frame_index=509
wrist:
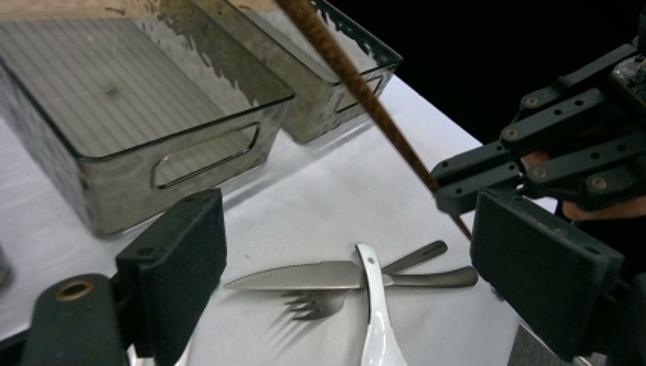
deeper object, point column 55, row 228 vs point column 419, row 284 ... Point column 419, row 284.
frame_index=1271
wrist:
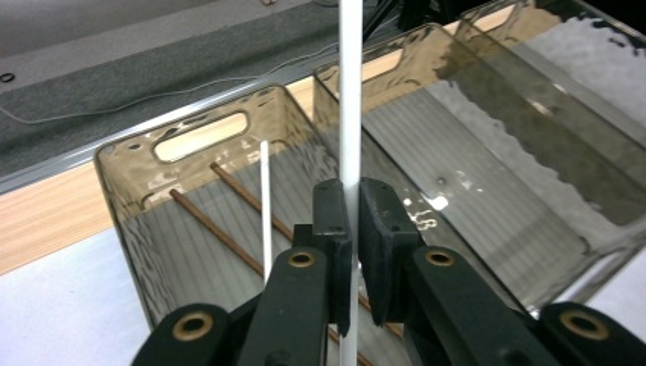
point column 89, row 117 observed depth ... 119cm.
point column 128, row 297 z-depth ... 26cm.
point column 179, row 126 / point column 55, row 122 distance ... 125cm.
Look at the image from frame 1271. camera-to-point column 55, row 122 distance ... 117cm.
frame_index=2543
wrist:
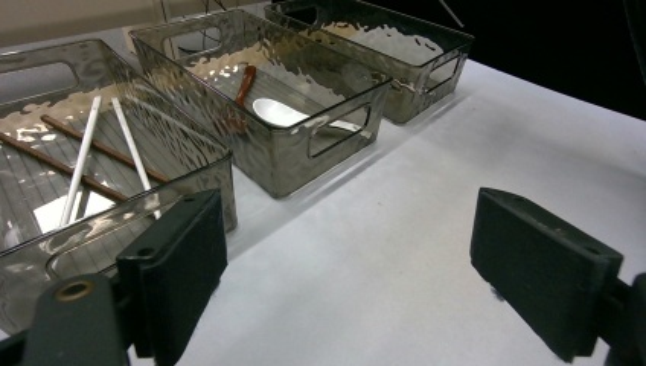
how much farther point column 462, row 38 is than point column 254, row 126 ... 18cm.
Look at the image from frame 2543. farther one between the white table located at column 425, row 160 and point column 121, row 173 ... The white table located at column 425, row 160.
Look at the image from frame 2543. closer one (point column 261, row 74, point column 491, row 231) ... Point column 491, row 231.
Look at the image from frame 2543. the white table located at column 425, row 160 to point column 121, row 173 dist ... 31cm.
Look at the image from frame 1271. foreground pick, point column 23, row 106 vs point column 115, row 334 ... Point column 115, row 334.
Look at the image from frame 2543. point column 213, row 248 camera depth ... 9cm.
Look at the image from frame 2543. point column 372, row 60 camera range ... 38cm.
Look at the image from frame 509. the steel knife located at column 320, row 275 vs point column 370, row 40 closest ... The steel knife located at column 320, row 275.
